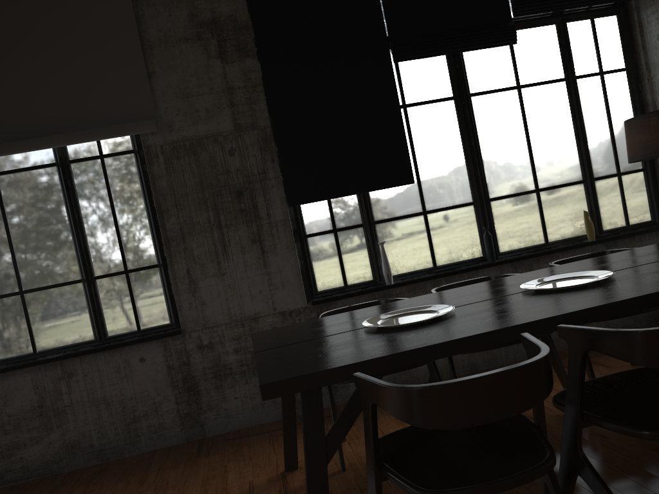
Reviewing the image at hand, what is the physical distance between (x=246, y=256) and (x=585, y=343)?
337 cm

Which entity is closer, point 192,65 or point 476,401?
point 476,401

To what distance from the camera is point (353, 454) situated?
4.05m

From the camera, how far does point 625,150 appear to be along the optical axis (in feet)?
19.1

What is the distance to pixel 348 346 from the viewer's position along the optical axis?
9.20 feet

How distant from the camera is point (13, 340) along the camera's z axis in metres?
4.94

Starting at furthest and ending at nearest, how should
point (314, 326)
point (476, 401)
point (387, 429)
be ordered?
point (387, 429) > point (314, 326) > point (476, 401)

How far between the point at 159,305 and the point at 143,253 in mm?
481

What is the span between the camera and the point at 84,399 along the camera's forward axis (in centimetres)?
494

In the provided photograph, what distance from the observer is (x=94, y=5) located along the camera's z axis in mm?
4857

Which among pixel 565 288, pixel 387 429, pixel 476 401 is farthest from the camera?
pixel 387 429

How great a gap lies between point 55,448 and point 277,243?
8.52 ft

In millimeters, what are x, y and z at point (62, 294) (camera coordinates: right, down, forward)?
(-2341, 253, 4993)

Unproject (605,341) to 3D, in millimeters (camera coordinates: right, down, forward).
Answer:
(1066, 293, 2205)

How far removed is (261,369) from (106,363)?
2.84 metres

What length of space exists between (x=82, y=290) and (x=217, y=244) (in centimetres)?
124

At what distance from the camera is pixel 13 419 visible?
15.9ft

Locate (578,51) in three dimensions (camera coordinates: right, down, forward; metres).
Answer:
(2.49, -2.14, 5.72)

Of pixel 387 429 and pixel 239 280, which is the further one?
pixel 239 280

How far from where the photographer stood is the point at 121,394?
4.99 m

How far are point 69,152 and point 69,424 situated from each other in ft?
7.75

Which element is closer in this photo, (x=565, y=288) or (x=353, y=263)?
(x=565, y=288)

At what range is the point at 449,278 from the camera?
214 inches
